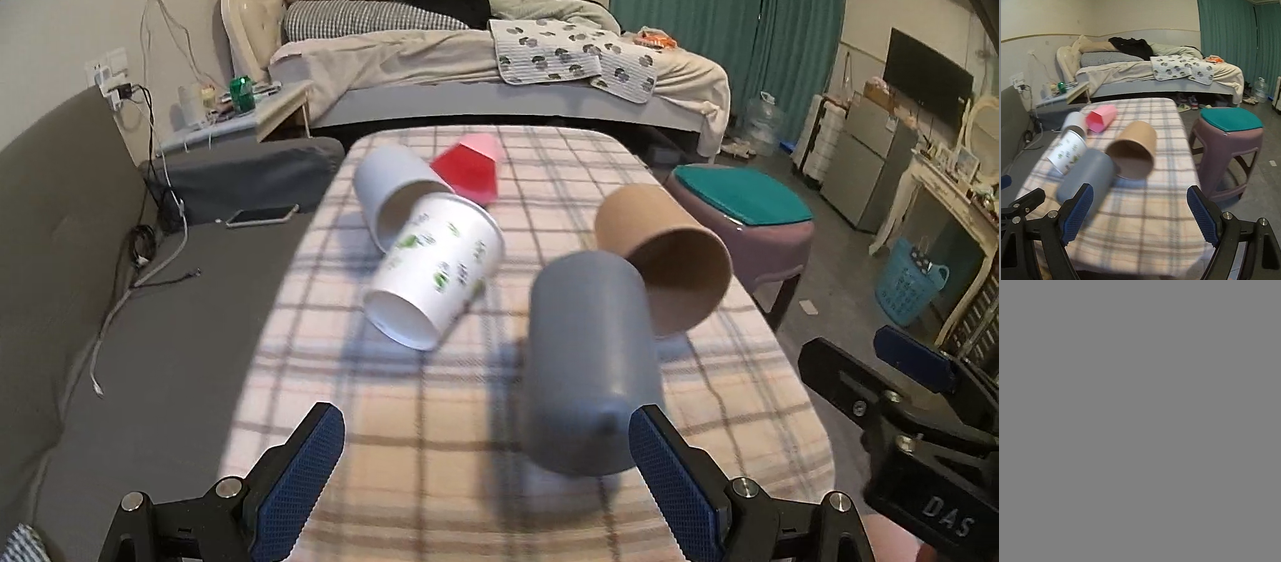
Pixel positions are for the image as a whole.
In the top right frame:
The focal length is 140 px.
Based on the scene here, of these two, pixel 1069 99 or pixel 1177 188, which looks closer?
pixel 1177 188

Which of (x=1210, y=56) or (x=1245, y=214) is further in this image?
(x=1210, y=56)

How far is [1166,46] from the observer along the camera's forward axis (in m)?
1.71

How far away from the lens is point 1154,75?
1.36 meters

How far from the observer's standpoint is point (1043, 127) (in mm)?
884

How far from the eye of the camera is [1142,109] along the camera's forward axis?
1.650 feet

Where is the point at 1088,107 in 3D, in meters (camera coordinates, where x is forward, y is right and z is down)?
(0.586, -0.231, -0.145)

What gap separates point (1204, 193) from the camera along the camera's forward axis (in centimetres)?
57.3

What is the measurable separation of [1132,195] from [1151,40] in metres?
2.93

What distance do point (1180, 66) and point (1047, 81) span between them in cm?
139.6

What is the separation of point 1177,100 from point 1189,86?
347mm

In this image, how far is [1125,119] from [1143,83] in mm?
1096

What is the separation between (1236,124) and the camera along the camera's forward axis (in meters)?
0.46

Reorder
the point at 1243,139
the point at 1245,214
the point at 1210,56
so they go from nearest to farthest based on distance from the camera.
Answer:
the point at 1243,139, the point at 1245,214, the point at 1210,56

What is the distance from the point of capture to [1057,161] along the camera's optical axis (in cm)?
24.5

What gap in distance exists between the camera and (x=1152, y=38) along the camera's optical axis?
225.5 centimetres

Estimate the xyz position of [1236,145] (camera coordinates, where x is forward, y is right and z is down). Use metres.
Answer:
(0.433, 0.348, 0.016)

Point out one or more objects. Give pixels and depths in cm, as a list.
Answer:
- purple stool (1227, 150): 44.5 cm
